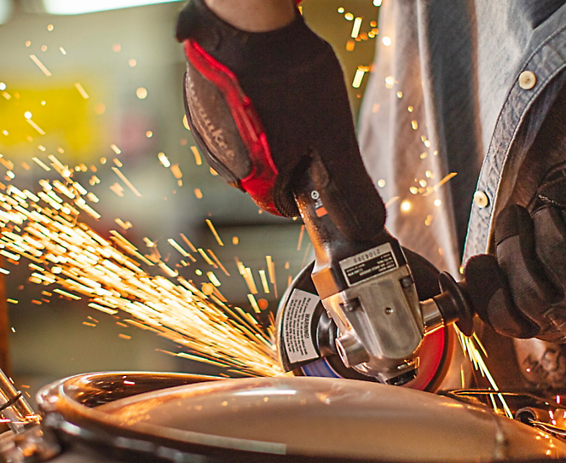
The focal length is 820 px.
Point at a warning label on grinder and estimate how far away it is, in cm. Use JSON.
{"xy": [299, 326], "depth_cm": 60.2}
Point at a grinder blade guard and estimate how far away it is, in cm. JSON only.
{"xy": [322, 332], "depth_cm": 59.2}
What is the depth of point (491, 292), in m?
0.52
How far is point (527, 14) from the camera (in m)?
0.54
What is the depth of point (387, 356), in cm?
49.4
